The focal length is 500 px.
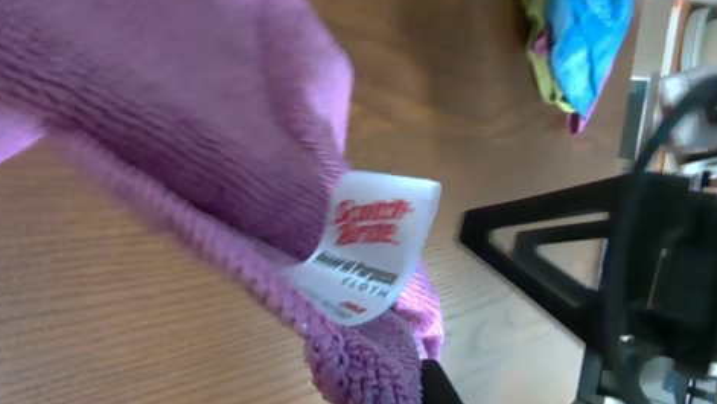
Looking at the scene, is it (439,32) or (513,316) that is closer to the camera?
(439,32)

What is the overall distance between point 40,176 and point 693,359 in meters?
0.247

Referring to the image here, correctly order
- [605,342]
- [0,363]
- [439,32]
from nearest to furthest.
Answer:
[605,342], [0,363], [439,32]

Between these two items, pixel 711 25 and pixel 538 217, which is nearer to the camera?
pixel 538 217

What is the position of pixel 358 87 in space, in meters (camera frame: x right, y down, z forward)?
(0.001, -0.069, 0.300)

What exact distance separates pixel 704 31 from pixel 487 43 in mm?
981

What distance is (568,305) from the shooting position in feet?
0.562

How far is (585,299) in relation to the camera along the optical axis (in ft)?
0.559

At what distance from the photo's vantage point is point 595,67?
526 mm

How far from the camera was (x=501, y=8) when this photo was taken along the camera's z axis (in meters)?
0.421

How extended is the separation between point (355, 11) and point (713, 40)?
1.143 m

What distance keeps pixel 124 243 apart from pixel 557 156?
0.520 m

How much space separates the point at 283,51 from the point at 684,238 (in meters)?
0.183

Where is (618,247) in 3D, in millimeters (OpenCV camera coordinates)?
(89, 16, 162)

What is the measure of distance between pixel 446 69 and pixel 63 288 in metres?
0.285

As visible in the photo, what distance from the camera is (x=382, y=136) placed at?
32.5cm

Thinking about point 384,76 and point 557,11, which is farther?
point 557,11

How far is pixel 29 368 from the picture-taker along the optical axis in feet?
0.624

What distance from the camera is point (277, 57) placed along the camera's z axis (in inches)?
8.96

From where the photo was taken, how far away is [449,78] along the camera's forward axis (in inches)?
14.78

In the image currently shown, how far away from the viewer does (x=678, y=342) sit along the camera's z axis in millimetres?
174

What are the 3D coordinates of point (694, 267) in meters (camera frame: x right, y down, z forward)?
(0.122, 0.024, 0.169)

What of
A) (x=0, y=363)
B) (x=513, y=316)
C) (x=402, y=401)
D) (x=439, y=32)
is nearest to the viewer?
(x=402, y=401)
